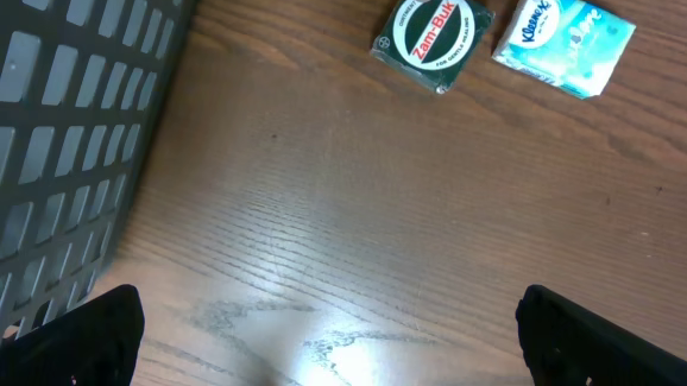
The horizontal and vertical correction to target the teal wipes packet near x=565, y=40 is sixteen centimetres to the right and four centimetres up.
